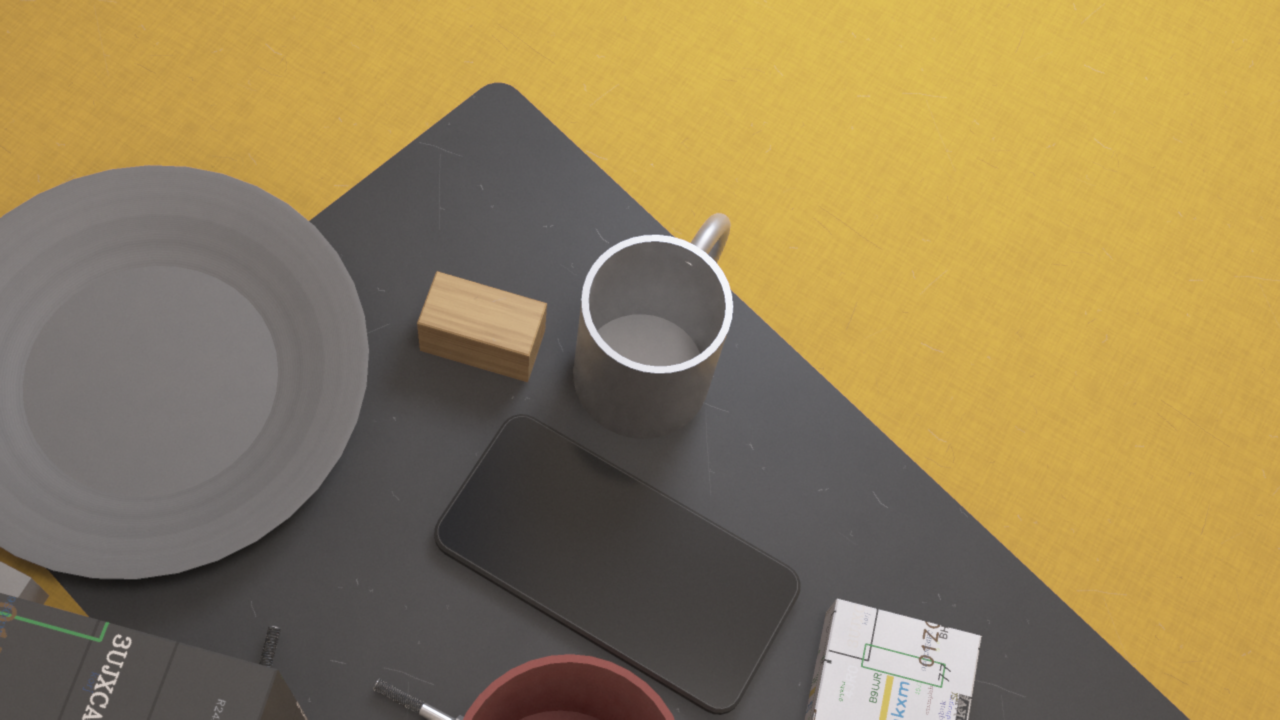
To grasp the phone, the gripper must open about 3.0 inches.
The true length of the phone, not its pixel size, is 6.3 inches.
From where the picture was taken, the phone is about 29.1 inches away.
